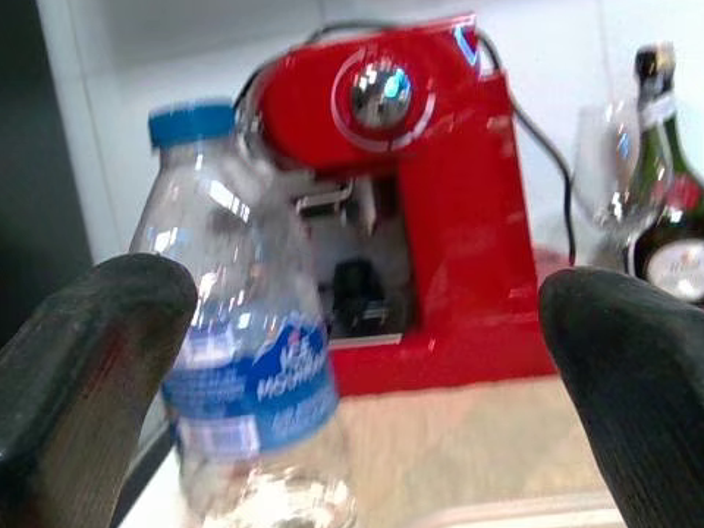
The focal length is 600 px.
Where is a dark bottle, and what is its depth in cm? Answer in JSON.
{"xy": [681, 253], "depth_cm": 51.0}
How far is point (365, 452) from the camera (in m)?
0.384
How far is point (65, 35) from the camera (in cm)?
67.0
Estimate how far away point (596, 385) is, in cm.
8.5
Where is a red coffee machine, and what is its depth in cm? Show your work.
Position in the image: (393, 123)
Edge pixels: (366, 36), (430, 387)
Size in pixels = √((430 − 366)² + (387 − 36)²) = 357 px
Real size ≈ 26.8 cm
Distance from the camera = focal length × real size / size in pixels = 600 × 26.8 / 357 = 45.0 cm
